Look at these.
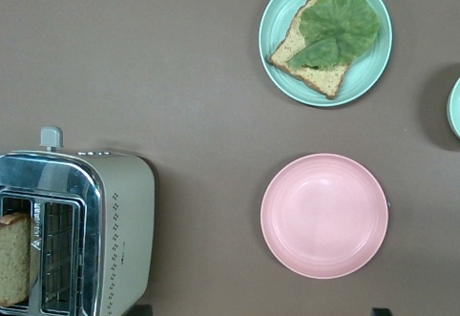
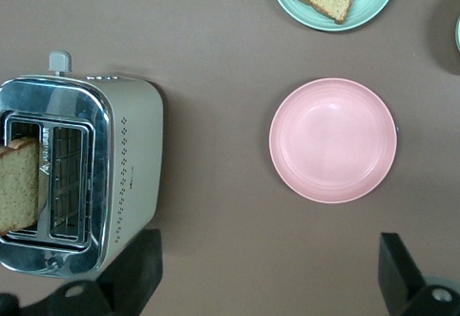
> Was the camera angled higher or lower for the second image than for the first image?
lower
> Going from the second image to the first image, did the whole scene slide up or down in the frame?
down
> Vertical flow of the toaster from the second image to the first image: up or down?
down
